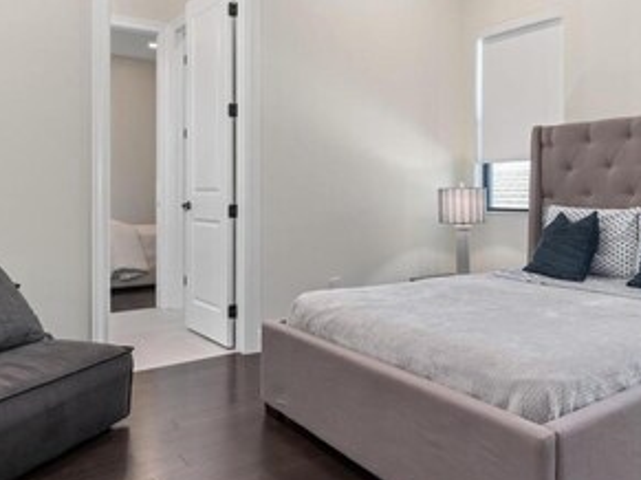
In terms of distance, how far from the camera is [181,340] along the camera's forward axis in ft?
14.5

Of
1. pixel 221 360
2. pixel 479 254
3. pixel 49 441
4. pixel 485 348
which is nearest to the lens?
pixel 485 348

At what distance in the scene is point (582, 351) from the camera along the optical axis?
67.4 inches

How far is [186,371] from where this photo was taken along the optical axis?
366 centimetres

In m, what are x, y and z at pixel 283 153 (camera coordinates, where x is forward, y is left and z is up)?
(4.02, 0.22, 0.60)

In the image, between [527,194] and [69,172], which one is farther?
[527,194]

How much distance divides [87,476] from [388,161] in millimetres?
2895

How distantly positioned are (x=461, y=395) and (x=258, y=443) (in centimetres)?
112

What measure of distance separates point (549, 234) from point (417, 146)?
158 cm

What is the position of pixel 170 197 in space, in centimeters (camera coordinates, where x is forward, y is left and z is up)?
(584, 135, 43)

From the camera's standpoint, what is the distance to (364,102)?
170 inches

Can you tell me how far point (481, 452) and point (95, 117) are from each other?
8.92ft

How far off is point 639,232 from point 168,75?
4.45m

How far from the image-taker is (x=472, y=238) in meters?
4.79

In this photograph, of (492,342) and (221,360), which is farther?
(221,360)

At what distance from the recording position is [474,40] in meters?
4.64

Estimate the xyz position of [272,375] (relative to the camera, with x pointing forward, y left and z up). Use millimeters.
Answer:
(2785, 192, -606)

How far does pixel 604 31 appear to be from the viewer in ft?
11.7

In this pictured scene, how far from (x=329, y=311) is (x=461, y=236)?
2.09 m

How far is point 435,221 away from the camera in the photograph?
4.75 metres

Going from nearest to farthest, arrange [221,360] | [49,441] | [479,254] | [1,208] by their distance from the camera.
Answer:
[49,441]
[1,208]
[221,360]
[479,254]

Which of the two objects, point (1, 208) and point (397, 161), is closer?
point (1, 208)

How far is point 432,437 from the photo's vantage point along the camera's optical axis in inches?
69.9
